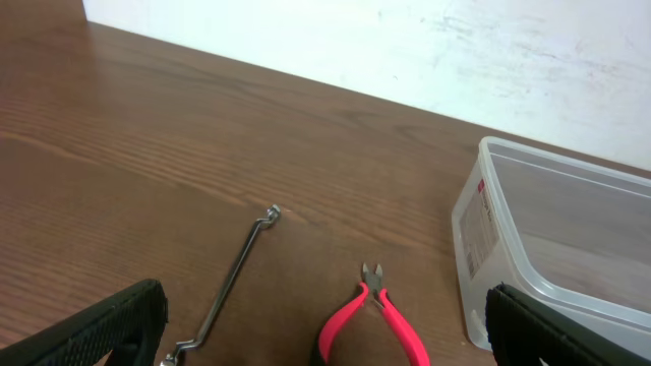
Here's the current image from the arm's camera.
The fingertips would come level with the thin metal wrench at (265,223) after a forward move of 19.5 centimeters.
The horizontal offset in the image from the tool tip to the thin metal wrench at (265,223) is 5.9 centimeters to the left.
